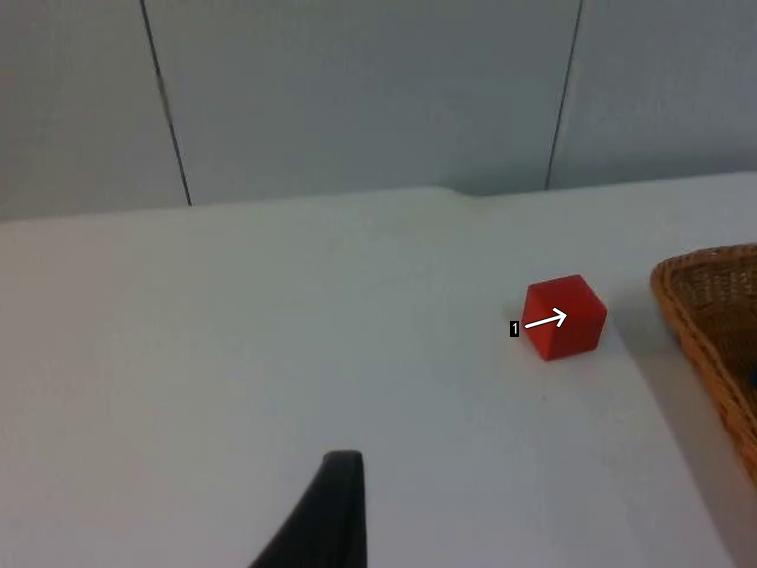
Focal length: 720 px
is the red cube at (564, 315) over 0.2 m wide no
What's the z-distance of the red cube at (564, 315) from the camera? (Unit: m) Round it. 0.59 m
